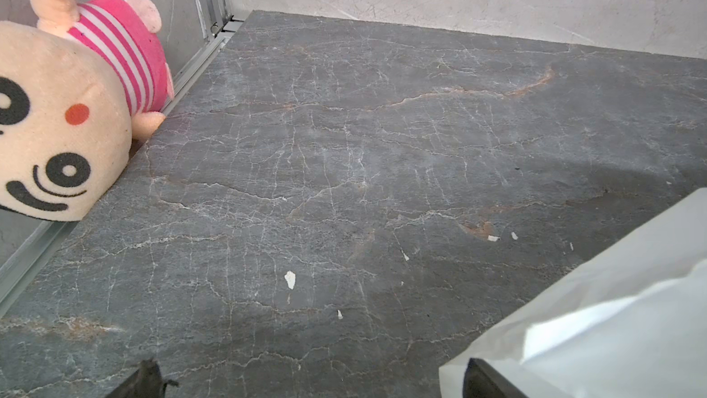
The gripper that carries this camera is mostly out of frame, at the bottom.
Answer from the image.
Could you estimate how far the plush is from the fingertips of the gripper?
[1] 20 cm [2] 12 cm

1

